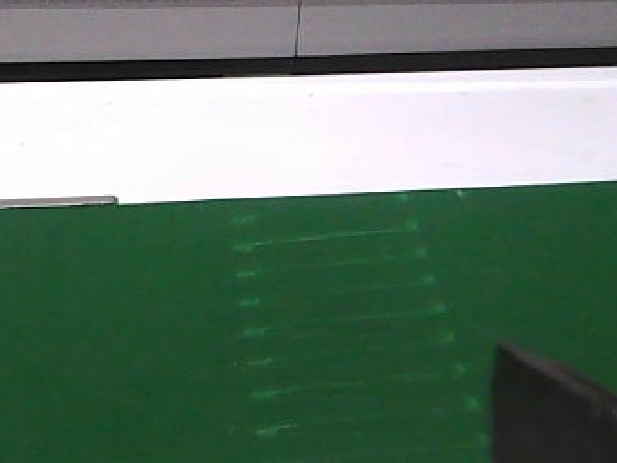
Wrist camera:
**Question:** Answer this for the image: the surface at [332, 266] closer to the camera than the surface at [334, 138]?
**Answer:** yes

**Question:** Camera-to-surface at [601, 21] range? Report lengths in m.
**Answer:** 0.591

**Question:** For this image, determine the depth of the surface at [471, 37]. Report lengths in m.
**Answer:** 0.589

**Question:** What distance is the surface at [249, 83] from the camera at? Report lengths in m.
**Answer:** 0.573

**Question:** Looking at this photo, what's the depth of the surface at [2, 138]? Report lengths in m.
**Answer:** 0.519

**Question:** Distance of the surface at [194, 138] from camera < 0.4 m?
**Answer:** no

